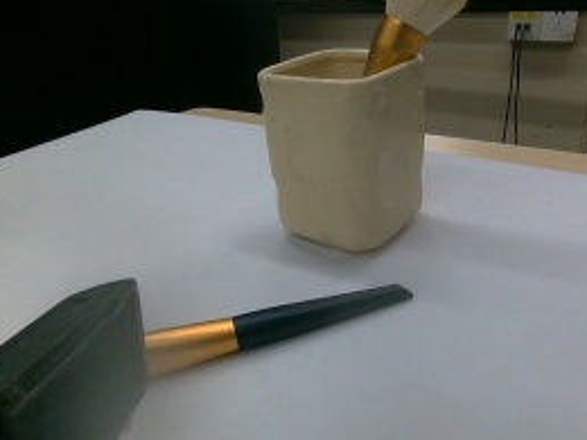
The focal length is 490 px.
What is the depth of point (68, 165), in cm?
50.5
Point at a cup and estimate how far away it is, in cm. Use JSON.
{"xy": [344, 150], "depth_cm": 27.0}
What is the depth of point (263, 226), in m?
0.358
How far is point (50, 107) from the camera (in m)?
0.899
